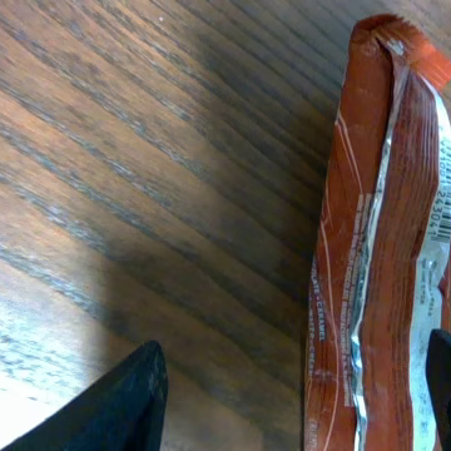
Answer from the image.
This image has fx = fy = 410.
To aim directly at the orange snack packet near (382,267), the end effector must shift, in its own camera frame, up.
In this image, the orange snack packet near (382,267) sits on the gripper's right.
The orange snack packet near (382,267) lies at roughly 0.10 meters from the camera.
